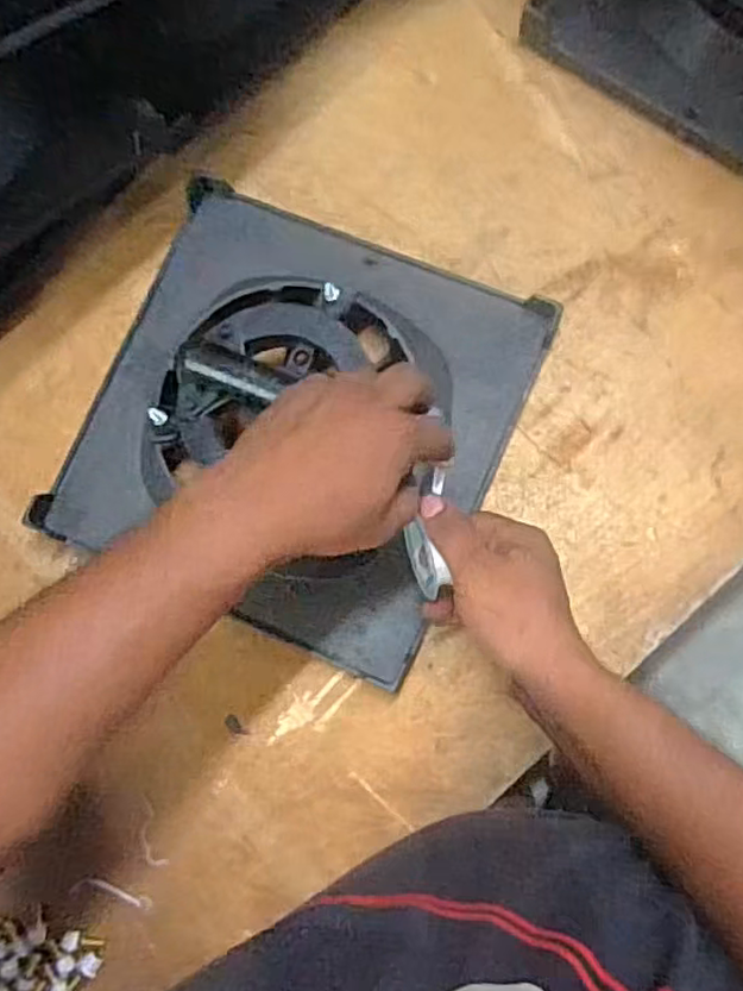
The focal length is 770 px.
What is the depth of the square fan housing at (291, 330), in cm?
52.2
